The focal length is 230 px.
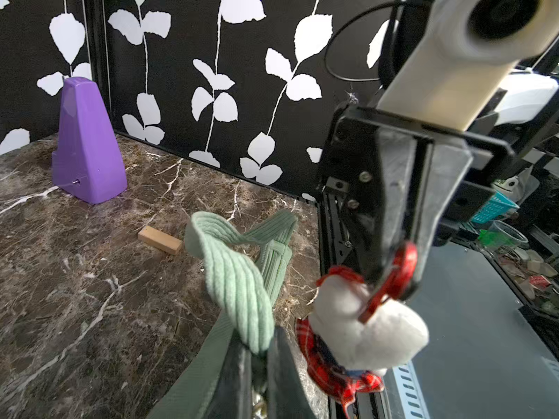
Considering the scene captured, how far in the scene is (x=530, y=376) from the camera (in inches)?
19.59

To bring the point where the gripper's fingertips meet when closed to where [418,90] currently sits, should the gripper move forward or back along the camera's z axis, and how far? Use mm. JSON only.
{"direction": "forward", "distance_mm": 37}

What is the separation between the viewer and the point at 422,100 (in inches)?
5.35

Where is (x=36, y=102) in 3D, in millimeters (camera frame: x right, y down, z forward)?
(-559, -232, 488)

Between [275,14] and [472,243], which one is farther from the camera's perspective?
[472,243]

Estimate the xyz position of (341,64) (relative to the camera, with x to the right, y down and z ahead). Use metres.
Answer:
(0.151, -0.337, 0.588)

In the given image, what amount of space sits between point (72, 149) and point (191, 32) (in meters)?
0.40

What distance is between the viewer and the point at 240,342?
2.90 inches

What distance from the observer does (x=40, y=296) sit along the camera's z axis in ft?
0.95

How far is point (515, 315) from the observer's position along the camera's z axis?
2.067ft

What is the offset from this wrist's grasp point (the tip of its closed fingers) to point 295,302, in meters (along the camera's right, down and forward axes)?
(0.034, 0.107, 0.333)

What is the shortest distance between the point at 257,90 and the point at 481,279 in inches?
30.89

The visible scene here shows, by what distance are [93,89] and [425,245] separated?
496mm

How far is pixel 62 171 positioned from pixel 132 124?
36.5 cm

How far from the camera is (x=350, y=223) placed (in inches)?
5.80

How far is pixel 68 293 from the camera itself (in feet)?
1.01

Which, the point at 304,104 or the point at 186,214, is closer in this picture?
the point at 186,214

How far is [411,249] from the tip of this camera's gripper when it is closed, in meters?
0.07

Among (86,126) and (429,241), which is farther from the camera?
(86,126)

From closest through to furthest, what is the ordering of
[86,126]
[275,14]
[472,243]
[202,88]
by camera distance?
[86,126] → [275,14] → [202,88] → [472,243]

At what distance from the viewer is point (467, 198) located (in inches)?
5.82

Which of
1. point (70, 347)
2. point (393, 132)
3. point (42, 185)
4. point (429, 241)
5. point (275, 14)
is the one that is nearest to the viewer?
point (429, 241)

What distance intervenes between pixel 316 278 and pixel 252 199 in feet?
0.82

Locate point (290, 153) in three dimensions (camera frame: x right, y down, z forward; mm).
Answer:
(31, -163, 720)

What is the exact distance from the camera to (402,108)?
14.5cm

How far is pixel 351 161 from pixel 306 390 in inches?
12.61

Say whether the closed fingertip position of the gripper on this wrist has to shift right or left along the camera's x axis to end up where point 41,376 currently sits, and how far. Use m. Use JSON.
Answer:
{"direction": "left", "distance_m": 0.253}
